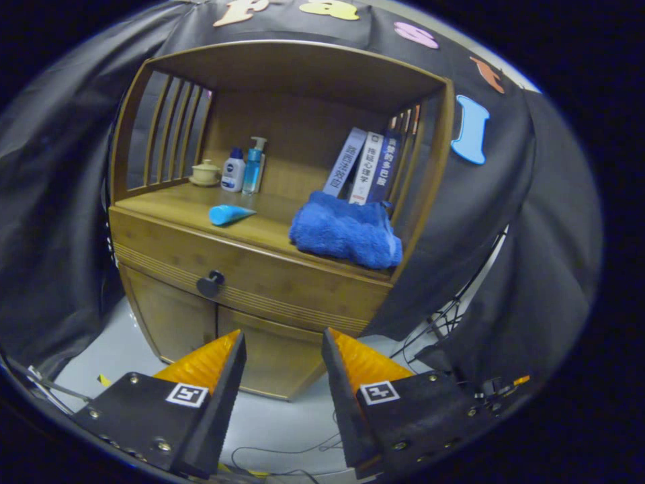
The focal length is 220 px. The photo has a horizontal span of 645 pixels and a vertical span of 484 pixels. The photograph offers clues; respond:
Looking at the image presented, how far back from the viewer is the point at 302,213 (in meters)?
0.333

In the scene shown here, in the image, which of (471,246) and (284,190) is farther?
(471,246)

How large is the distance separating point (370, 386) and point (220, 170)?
707 mm

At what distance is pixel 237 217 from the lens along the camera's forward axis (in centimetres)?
37.1

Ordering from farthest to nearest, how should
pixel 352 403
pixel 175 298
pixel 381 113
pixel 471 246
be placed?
pixel 471 246, pixel 381 113, pixel 175 298, pixel 352 403

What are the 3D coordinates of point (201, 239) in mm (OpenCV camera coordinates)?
(-183, -6, 299)

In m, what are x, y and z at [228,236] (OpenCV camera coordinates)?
(-0.141, -0.011, 0.313)

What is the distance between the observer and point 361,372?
8.7 centimetres

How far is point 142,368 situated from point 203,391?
2.892 ft

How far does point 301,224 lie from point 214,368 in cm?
25.6

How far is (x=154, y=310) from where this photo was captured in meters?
0.386

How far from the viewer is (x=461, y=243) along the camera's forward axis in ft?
2.445

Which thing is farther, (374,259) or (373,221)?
(373,221)

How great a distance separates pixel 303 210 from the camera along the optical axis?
34.2 centimetres

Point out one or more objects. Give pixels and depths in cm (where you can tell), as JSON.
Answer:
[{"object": "pale grey floor", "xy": [281, 417]}, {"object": "wooden cabinet", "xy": [174, 316], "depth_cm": 38.8}]

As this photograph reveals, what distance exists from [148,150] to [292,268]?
43.4 centimetres

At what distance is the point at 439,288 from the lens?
2.843ft

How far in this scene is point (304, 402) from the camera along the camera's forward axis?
2.175 ft
